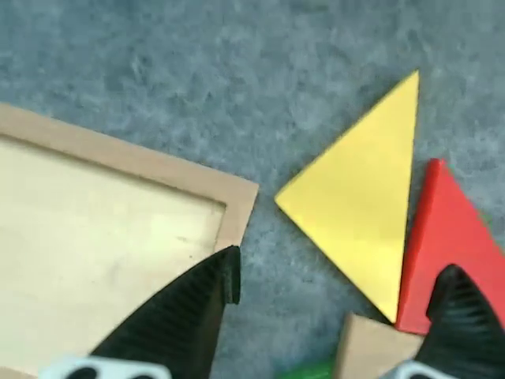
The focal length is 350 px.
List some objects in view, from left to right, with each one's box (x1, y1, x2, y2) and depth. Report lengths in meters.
1. wooden block: [0, 104, 258, 374], 0.143 m
2. yellow triangle block: [275, 71, 419, 322], 0.134 m
3. wooden block: [334, 313, 422, 379], 0.140 m
4. red triangle block: [395, 159, 505, 334], 0.134 m

